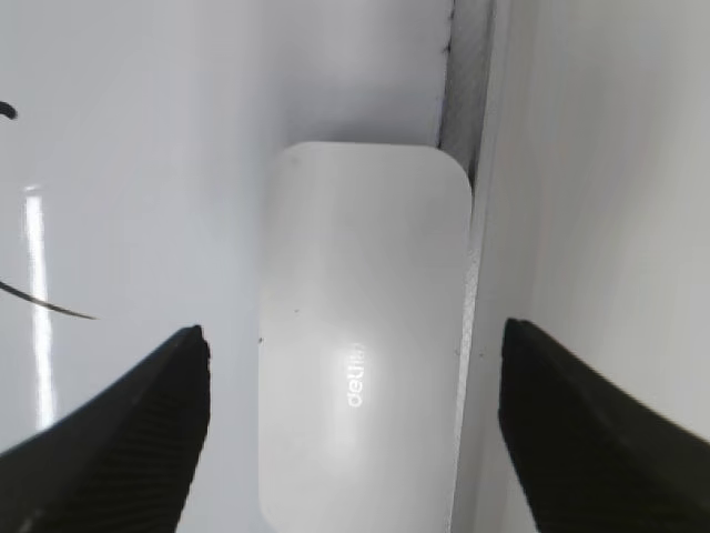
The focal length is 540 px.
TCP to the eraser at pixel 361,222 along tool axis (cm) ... 6.1
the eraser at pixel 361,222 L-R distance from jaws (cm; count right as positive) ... 0.4
